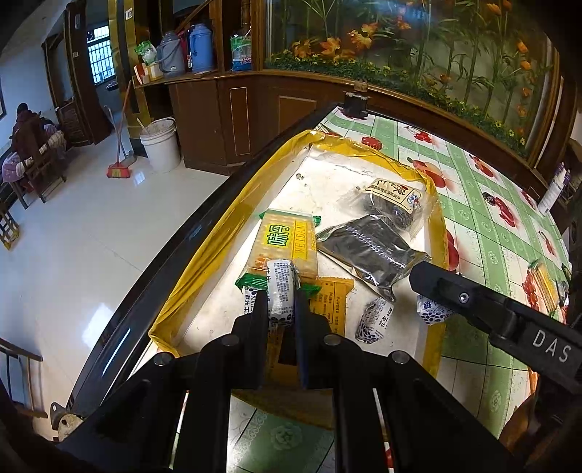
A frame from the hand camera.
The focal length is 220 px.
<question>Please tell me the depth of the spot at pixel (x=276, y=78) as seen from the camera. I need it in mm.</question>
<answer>1046 millimetres from the camera.</answer>
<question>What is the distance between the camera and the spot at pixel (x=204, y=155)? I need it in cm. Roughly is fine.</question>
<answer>Looks like 149 centimetres.</answer>
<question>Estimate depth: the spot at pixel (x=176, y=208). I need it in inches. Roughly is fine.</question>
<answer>I'd estimate 53 inches.</answer>
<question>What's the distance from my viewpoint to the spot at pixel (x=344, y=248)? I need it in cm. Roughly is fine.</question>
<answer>Estimated at 19 centimetres.</answer>
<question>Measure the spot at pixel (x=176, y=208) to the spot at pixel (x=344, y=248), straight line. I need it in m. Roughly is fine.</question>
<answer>Around 1.39 metres, point to point.</answer>
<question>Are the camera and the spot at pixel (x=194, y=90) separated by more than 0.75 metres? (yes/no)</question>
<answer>Yes</answer>
